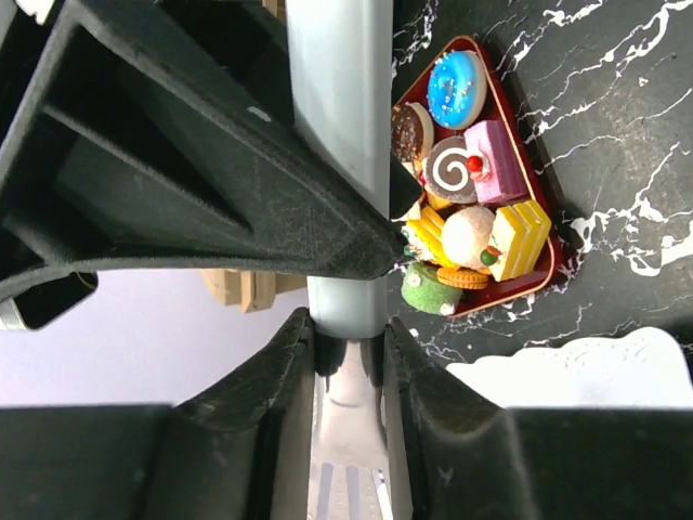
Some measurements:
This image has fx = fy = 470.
<question>What's the distance to point x=157, y=325 from the camera position, in centimeters?</question>
<answer>67.9 centimetres.</answer>
<question>depth of point x=300, y=140
Report lengths in centimeters.</question>
<answer>10.3 centimetres.</answer>
<question>So is point x=134, y=234 further from the camera than 30 centimetres, would you say?</question>
<answer>No.</answer>
